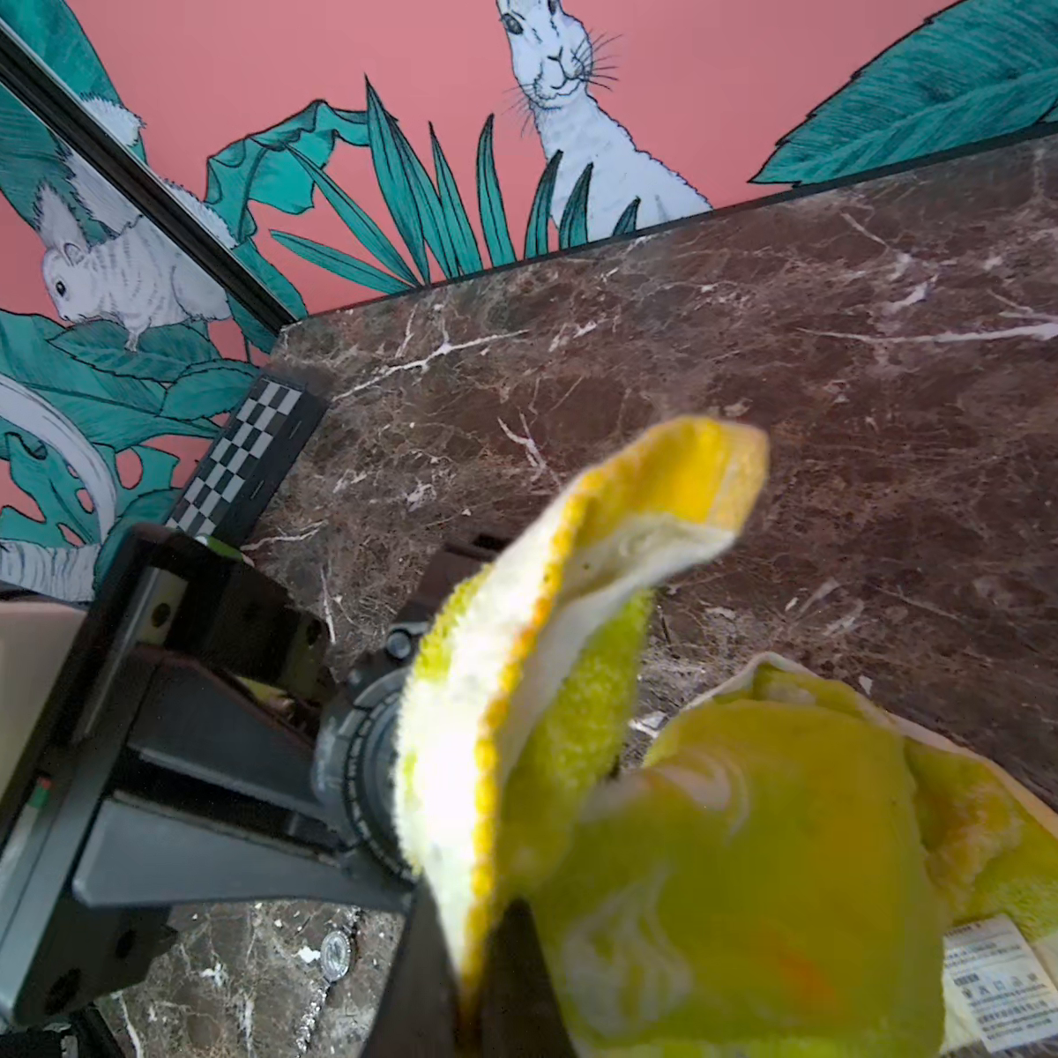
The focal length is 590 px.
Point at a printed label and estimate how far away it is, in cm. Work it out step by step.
Pixel: (1012, 999)
Endpoints: (967, 1011), (1040, 963)
Size in the image = √((1040 − 967)² + (1011 − 963)²) = 87 px
Actual size ≈ 3.0 cm
Distance = focal length × actual size / size in the image = 590 × 3.0 / 87 = 20.3 cm
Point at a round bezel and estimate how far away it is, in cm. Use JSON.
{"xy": [362, 778], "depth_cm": 10.7}
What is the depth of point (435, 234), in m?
0.633
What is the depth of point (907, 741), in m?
0.260
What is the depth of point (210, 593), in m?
0.151
